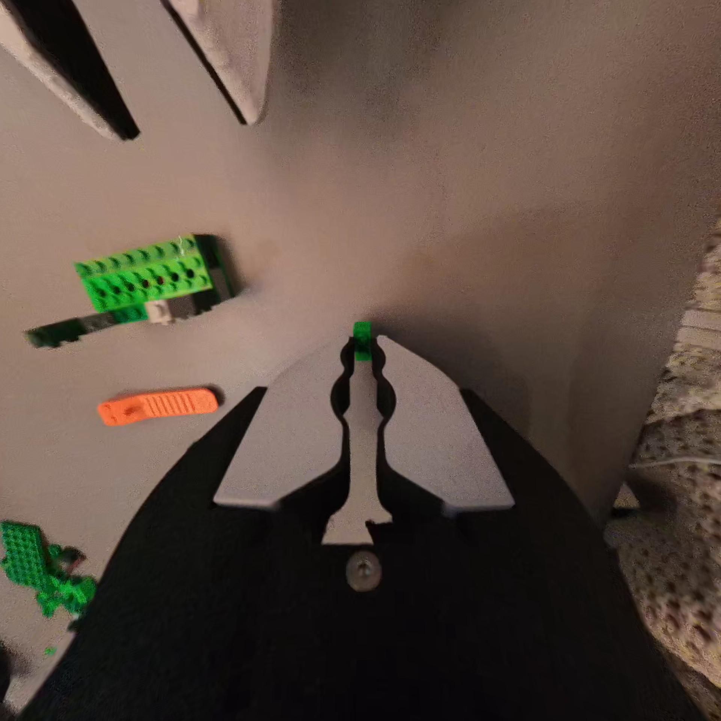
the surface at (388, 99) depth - 12.1 cm
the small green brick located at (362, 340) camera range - 13.8 cm
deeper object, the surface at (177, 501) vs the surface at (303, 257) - the surface at (303, 257)
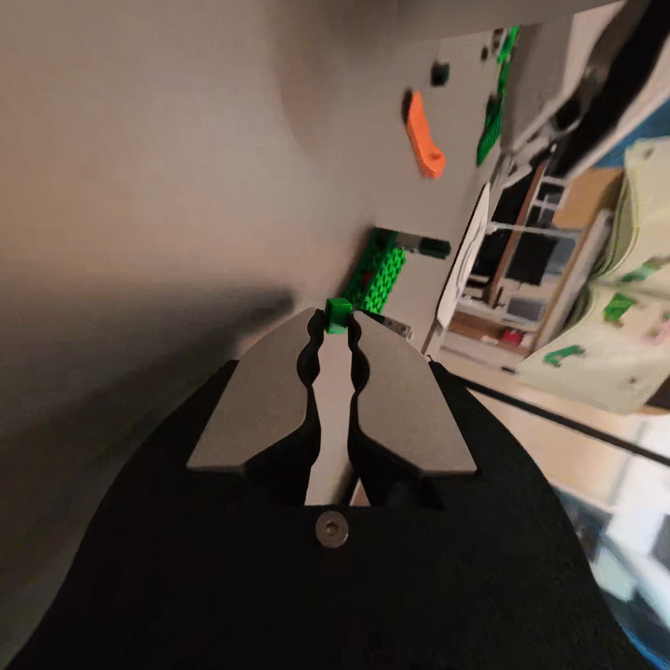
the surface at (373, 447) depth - 6.8 cm
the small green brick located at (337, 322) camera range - 13.5 cm
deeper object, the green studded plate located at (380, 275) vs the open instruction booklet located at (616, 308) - the open instruction booklet
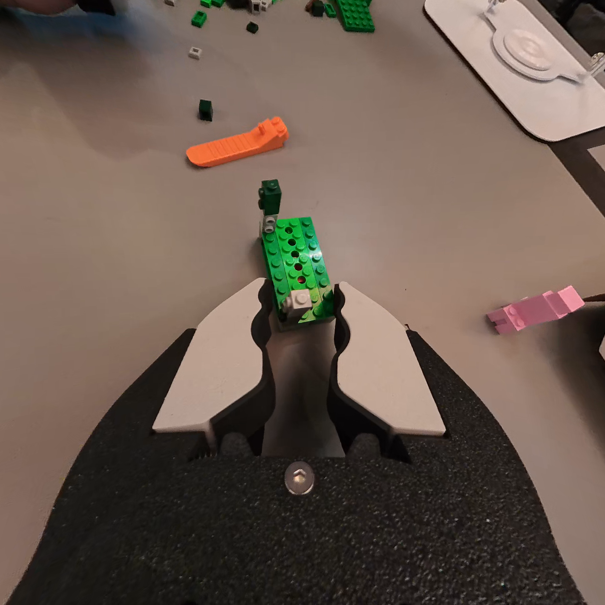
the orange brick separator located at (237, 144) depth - 17.7 cm
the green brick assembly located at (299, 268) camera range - 14.7 cm
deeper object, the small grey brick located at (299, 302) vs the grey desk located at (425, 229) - the grey desk
